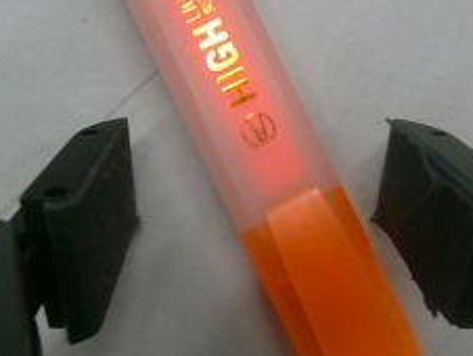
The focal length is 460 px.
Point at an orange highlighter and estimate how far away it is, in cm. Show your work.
Pixel: (333, 300)
Opposite edges: (211, 179), (313, 129)
Size in the image = √((313 - 211)² + (179 - 129)²) = 114 px
True size ≈ 2.4 cm
Distance from the camera = focal length · true size / size in the image = 460 · 2.4 / 114 = 9.7 cm
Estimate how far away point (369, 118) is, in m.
0.107
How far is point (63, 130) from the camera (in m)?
0.107
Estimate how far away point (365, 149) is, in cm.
10.7
